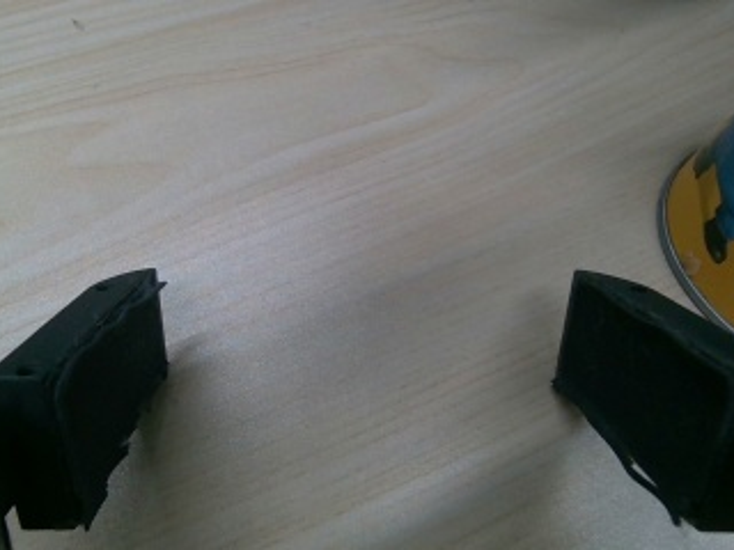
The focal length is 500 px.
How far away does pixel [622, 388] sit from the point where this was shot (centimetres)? approx. 8.2 cm
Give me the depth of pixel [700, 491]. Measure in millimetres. approx. 69 mm
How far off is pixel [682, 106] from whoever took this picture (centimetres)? approx. 15.4 cm
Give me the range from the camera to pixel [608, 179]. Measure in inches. approx. 5.5 in
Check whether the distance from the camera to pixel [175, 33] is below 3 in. no
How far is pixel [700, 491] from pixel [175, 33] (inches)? approx. 6.8 in
